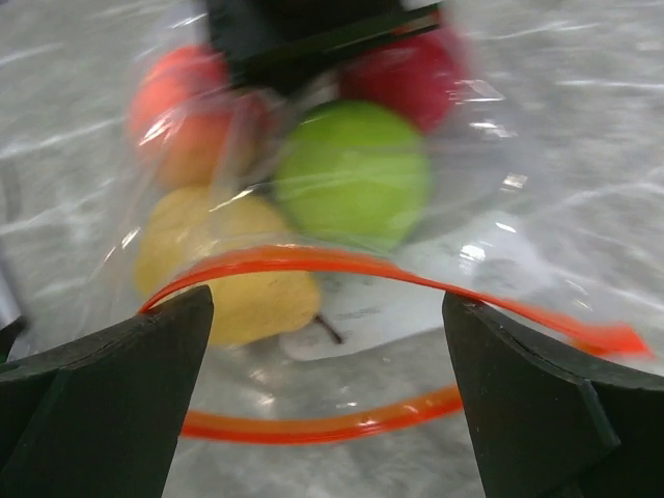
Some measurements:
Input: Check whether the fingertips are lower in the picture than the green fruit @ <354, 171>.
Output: Yes.
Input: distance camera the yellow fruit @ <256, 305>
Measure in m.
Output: 0.199 m.
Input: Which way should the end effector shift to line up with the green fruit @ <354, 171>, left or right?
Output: Right.
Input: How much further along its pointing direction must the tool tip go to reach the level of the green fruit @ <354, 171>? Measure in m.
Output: 0.080 m.
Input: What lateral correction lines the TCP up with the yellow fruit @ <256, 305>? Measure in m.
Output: Left: 0.035 m.
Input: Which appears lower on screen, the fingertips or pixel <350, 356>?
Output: Pixel <350, 356>.
